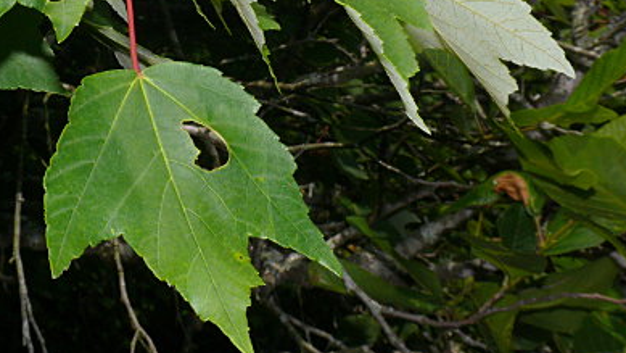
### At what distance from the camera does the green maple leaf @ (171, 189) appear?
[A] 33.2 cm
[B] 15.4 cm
[A]

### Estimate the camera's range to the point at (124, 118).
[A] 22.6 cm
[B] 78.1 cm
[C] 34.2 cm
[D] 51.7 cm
[C]

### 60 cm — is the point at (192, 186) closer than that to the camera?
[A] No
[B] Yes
[B]

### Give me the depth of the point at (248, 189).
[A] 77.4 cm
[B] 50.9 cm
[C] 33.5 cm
[C]

